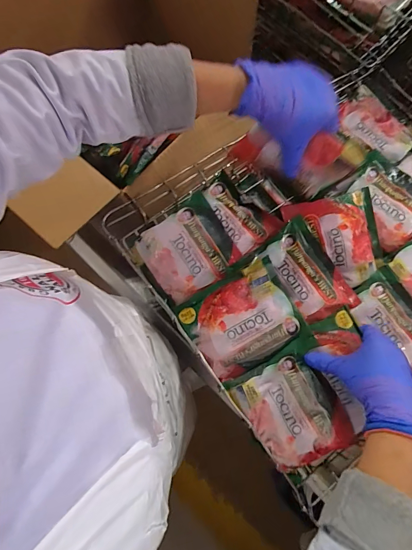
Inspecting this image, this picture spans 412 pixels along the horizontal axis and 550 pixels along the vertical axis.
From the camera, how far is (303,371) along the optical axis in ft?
1.40

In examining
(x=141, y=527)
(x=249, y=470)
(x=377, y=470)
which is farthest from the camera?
(x=249, y=470)

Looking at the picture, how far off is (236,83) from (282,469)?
438 millimetres

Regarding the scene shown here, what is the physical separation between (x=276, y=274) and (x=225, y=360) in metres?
0.13

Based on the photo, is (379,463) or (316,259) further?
(316,259)

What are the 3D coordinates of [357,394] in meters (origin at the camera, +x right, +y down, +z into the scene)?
(0.167, 0.131, 0.369)

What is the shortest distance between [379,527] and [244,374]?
20.3cm

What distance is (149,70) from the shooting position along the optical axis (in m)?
0.31

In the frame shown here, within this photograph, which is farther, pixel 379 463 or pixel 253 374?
pixel 253 374

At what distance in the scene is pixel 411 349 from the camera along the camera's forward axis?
0.45m

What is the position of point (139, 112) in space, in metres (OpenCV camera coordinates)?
(-0.065, -0.160, 0.325)

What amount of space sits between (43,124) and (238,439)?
140.1cm

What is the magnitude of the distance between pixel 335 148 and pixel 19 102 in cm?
33.7

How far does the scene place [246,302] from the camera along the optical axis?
44.8cm

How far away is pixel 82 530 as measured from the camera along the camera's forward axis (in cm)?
20.0

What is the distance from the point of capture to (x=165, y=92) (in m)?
0.32

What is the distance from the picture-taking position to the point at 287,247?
0.47 metres

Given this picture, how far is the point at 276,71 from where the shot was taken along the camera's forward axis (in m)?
0.35

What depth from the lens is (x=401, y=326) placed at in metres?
0.46

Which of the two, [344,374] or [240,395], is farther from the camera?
[240,395]

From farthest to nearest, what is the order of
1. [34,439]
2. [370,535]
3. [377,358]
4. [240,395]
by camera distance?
[240,395] → [377,358] → [370,535] → [34,439]

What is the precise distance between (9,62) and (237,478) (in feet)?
4.78

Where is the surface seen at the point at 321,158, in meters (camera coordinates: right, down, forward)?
(0.147, -0.149, 0.419)
